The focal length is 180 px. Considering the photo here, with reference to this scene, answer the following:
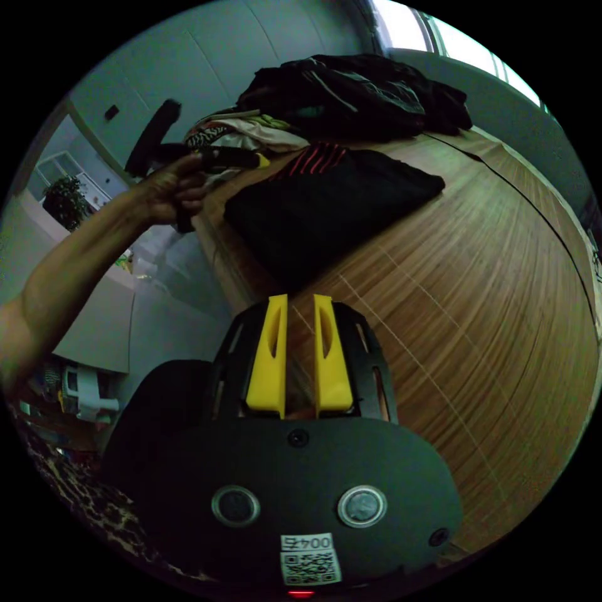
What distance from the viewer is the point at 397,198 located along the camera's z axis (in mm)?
195

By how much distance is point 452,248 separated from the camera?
0.567 ft

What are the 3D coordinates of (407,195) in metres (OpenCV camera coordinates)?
(0.151, -0.158, 0.194)

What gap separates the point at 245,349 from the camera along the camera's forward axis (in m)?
0.078

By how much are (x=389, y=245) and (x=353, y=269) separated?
0.059m

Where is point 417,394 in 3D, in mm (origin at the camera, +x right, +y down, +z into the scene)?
(110, 83, 132)

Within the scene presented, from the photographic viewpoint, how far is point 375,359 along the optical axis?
0.074m

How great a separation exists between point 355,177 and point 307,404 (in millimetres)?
326

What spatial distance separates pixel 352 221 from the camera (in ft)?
0.642

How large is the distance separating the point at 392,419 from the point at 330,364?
0.116 ft

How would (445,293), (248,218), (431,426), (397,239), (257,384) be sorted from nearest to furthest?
1. (257,384)
2. (431,426)
3. (445,293)
4. (397,239)
5. (248,218)

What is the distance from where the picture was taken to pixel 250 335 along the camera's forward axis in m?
0.085

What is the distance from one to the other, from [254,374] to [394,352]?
0.456 feet

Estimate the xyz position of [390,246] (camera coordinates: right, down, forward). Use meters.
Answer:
(0.111, -0.075, 0.194)

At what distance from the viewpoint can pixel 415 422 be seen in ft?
0.399

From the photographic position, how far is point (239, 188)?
33.6cm

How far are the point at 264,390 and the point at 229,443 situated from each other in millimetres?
25

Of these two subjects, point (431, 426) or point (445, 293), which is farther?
point (445, 293)

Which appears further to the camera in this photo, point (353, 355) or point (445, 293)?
point (445, 293)

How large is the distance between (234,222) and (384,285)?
23.8 centimetres

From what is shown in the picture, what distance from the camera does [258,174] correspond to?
1.123ft

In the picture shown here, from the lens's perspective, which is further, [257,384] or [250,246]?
[250,246]

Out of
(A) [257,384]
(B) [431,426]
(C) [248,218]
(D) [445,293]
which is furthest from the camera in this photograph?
(C) [248,218]
